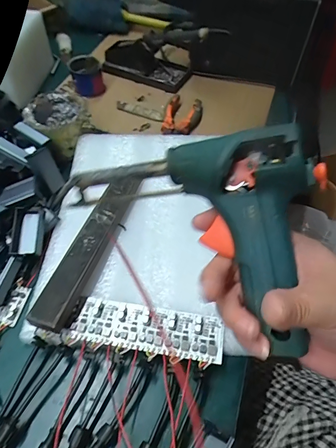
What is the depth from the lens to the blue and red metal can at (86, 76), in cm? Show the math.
Edge pixels: (80, 55), (94, 97)
True size across the view ≈ 7.0 cm
Apparent size = sqrt((94 - 80)^2 + (97 - 55)^2) = 44 px
Focal length ≈ 330 px
Distance = focal length * true size / apparent size = 330 * 7.0 / 44 = 52.5 cm
